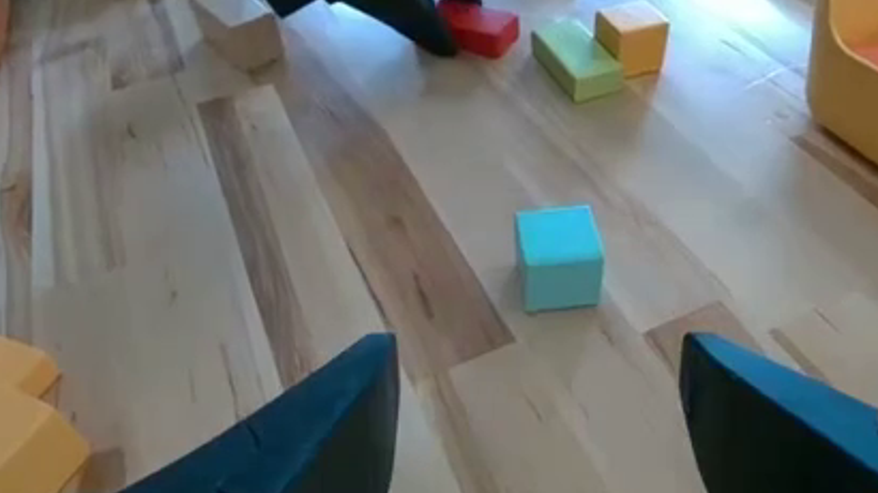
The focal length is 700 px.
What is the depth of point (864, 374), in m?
0.251
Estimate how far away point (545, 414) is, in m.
0.245
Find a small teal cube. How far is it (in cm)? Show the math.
Location: (557, 230)
Edges: (556, 210), (566, 308)
Apparent span = sqrt((566 - 556)^2 + (308 - 210)^2) = 99 px
Real span ≈ 3.8 cm
Distance from the camera = focal length * real span / apparent span = 700 * 3.8 / 99 = 26.9 cm
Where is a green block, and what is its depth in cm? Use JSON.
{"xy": [577, 58], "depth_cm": 37.9}
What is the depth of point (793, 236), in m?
0.301
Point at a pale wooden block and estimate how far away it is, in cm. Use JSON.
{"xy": [238, 24], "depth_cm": 39.5}
